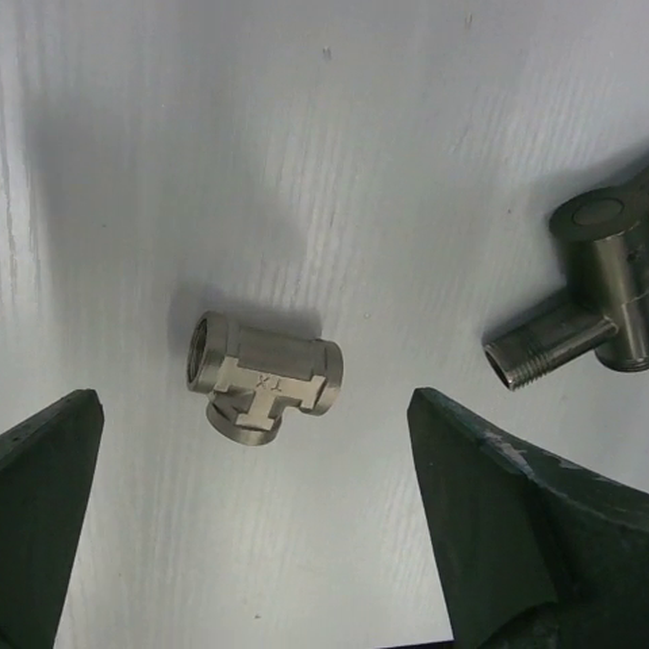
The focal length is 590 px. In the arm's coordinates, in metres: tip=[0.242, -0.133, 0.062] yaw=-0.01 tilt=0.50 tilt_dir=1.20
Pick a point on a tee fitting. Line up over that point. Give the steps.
Tee fitting: at (265, 380)
Where the gripper would land: (235, 345)
Error right in the image ~ 0.009 m
Error up in the image ~ -0.012 m
Image right, in the arm's axes = (cos(yaw), sin(yaw)) = (cos(-0.01), sin(-0.01)) = (1.000, -0.010)
Image up, in the arm's axes = (-sin(yaw), cos(yaw)) = (0.010, 1.000)
Move = error right * image right + error up * image up = 0.009 * (1.000, -0.010) + (-0.012) * (0.010, 1.000) = (0.009, -0.012) m
Target = tip + move = (0.242, -0.133) + (0.009, -0.012) = (0.251, -0.145) m
Distance to move = sqrt(0.009**2 + (-0.012)**2) = 0.015 m
Lined up to begin with (within 0.02 m)? 0.015 < 0.02, so yes
